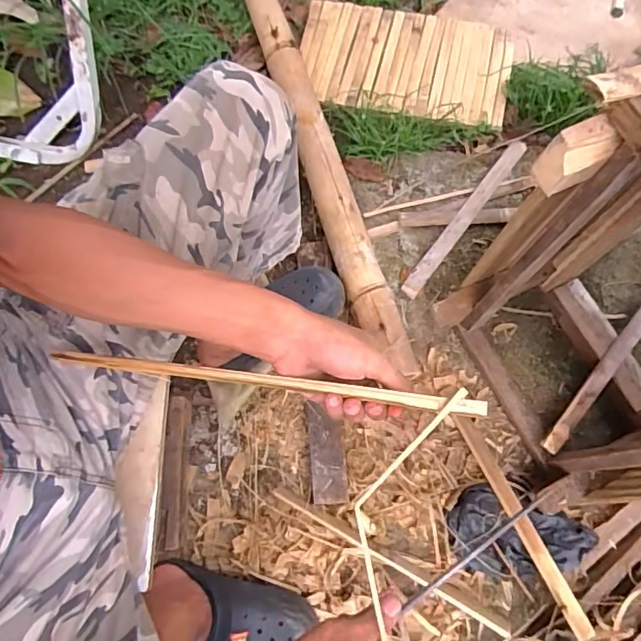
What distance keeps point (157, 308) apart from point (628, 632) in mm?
791

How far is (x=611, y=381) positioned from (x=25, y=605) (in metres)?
0.857

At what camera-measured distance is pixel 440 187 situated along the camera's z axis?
3.205 ft

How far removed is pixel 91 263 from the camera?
384 mm

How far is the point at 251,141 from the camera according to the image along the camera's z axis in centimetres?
47.1

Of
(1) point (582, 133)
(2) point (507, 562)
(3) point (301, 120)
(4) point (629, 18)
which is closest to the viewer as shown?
(1) point (582, 133)

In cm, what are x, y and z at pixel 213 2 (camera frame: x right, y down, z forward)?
(-24.3, -72.2, 111.9)

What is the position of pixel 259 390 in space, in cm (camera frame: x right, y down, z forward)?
(-10.6, 12.4, 86.6)

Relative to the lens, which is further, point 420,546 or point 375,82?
point 375,82

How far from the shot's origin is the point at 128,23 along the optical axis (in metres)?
1.058

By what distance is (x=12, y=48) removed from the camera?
101.8 cm

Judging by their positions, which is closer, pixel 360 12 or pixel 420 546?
pixel 420 546

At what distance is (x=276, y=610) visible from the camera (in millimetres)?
715

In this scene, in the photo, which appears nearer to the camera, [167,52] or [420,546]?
[420,546]

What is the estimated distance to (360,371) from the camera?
0.400m

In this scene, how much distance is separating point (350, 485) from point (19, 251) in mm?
605

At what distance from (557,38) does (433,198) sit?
583 millimetres

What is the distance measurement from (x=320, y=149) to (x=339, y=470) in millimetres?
578

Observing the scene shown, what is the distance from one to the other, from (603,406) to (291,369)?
26.83 inches

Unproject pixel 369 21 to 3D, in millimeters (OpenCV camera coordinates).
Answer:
(112, -679, 1120)

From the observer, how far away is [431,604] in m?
0.726

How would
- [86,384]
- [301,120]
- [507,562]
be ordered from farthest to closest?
[301,120], [507,562], [86,384]

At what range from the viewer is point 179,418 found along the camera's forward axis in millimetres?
811
